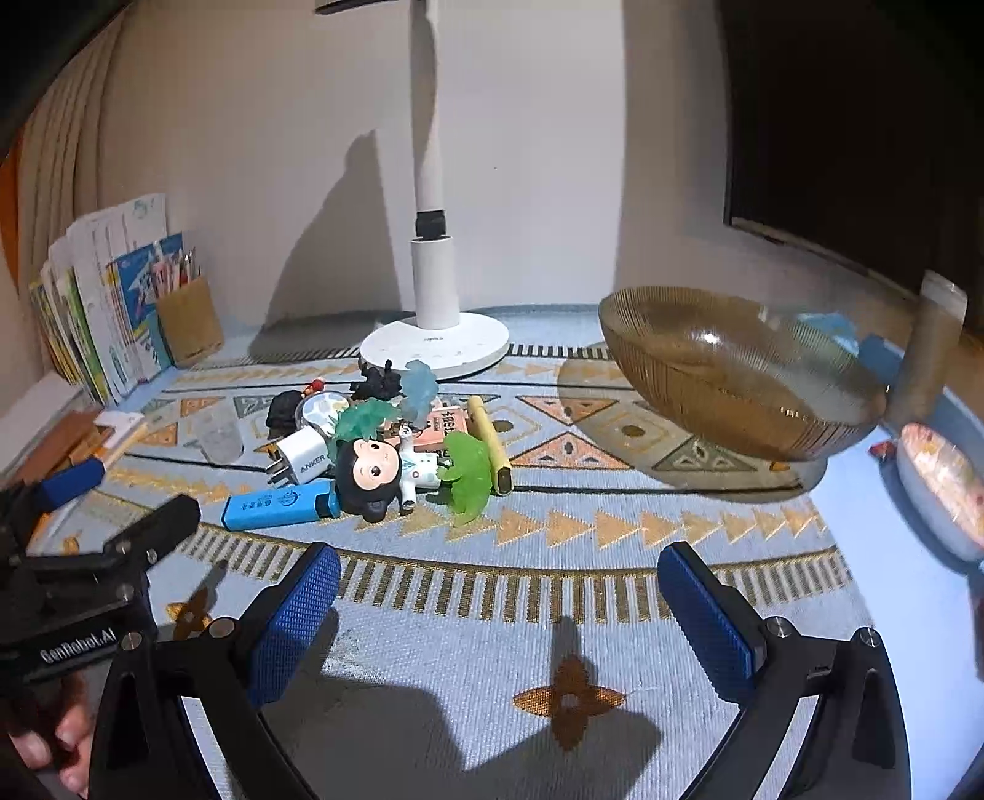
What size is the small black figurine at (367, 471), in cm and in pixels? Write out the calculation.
True span ≈ 4.5 cm
Edge pixels: (364, 519), (370, 440)
Apparent span = √((370 - 364)² + (519 - 440)²) = 79 px
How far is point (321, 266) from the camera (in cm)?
44.1
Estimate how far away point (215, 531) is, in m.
0.192
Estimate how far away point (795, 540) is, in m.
0.175
